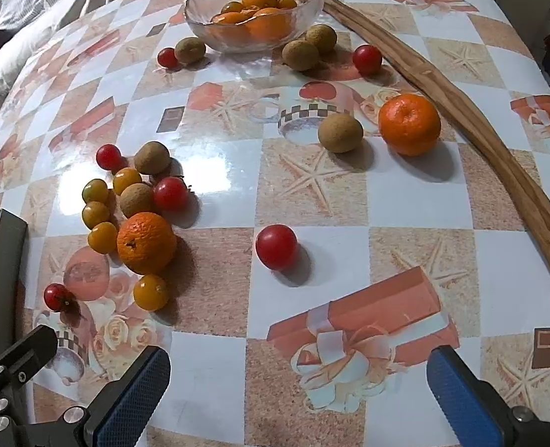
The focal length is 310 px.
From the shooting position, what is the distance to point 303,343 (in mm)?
153

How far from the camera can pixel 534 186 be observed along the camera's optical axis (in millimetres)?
145

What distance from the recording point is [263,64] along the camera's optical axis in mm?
232

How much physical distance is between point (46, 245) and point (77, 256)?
0.052 meters

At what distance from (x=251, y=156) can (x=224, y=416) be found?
0.162m

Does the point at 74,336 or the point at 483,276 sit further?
the point at 74,336

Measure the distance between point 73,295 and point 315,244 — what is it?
18.2cm

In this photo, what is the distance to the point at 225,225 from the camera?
18.6cm

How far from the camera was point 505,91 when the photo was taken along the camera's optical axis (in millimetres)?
184

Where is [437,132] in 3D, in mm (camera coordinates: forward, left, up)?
(156, -94, 56)

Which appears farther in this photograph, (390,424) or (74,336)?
(74,336)

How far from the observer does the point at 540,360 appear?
0.117m

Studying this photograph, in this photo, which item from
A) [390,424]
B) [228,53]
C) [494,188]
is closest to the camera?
[390,424]

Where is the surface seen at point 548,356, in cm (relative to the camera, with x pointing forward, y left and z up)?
(11.6, -16.7, -7.5)

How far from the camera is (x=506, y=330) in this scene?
13.1 centimetres

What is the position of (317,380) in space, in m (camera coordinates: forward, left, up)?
(0.144, -0.022, -0.082)

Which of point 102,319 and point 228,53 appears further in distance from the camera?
point 228,53

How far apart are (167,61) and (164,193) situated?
15.4 centimetres

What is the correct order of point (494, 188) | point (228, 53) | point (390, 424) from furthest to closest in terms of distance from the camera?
1. point (228, 53)
2. point (494, 188)
3. point (390, 424)

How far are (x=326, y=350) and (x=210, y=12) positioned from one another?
30.7 centimetres

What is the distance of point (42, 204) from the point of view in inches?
9.23

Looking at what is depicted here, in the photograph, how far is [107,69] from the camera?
0.288m

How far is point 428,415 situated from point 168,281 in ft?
0.563
